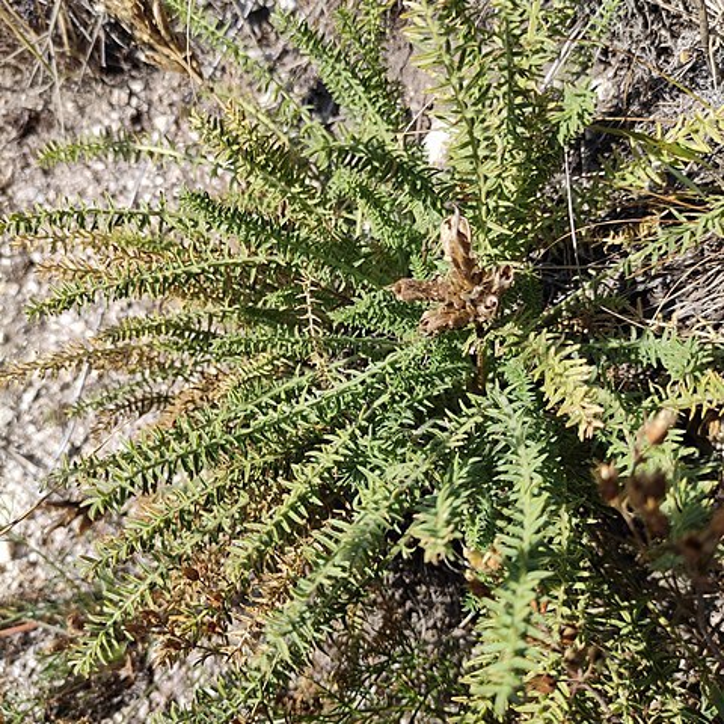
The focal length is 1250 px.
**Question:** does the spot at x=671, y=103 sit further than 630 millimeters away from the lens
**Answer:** no

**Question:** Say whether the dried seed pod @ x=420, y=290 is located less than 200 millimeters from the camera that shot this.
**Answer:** no

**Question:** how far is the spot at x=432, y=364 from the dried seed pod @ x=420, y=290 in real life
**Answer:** 39 millimeters

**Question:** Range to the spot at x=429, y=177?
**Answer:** 389 millimeters

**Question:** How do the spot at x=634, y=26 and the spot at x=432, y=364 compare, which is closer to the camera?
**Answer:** the spot at x=432, y=364

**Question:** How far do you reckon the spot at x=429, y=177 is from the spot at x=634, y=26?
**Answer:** 131 millimeters

